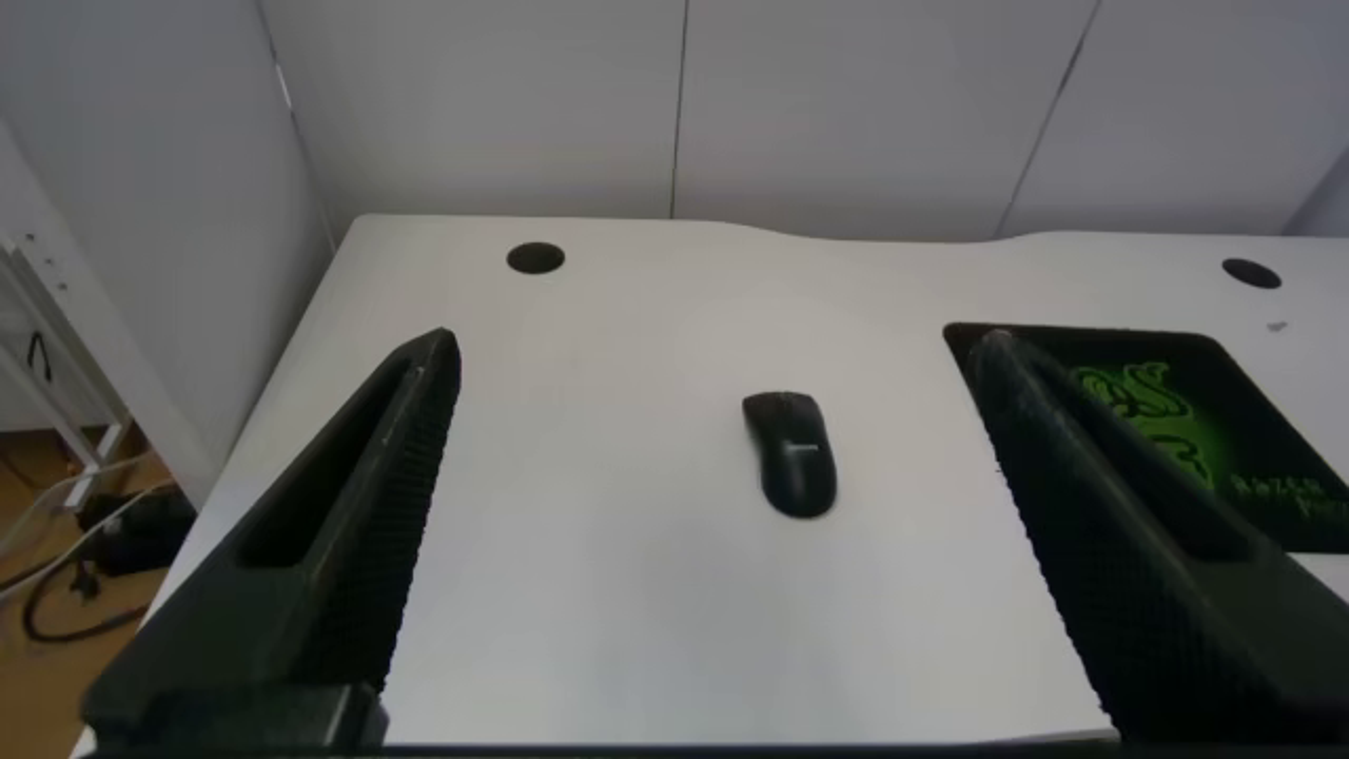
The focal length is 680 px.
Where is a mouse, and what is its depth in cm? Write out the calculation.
Location: (785, 418)
Opposite edges: (778, 393), (809, 518)
Span in pixels = sqrt((809 - 778)^2 + (518 - 393)^2) = 129 px
True span: about 10.0 cm
Depth = focal length * true span / span in pixels = 680 * 10.0 / 129 = 52.7 cm
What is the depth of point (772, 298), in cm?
67.2
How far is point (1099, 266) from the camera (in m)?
0.749
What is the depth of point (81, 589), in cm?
112.1
